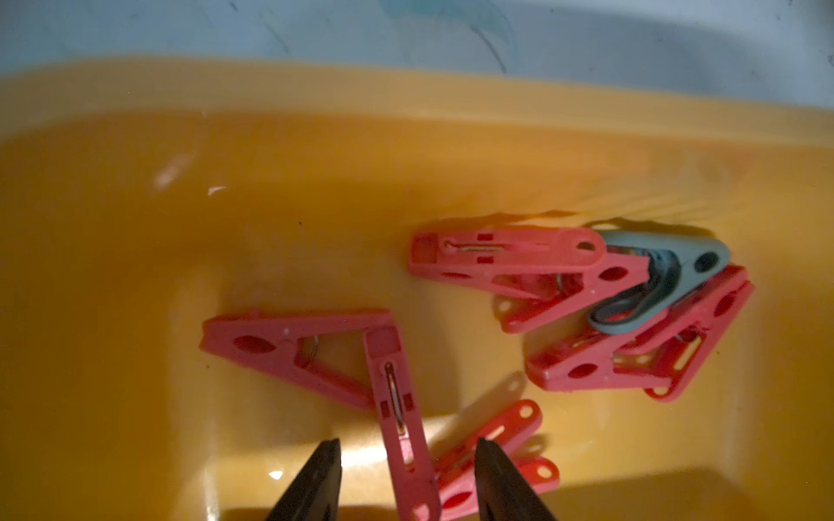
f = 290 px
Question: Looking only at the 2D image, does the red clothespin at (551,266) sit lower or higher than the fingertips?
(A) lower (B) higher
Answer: (B) higher

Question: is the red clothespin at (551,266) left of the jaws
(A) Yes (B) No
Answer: (B) No

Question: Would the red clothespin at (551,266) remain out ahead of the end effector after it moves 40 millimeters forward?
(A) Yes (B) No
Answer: (B) No

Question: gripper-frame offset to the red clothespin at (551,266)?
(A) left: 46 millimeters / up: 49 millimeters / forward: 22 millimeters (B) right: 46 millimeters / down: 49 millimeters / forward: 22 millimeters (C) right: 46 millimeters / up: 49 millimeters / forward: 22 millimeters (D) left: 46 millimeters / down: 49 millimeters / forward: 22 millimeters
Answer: (C) right: 46 millimeters / up: 49 millimeters / forward: 22 millimeters

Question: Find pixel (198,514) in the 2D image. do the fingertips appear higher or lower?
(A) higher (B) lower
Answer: (A) higher

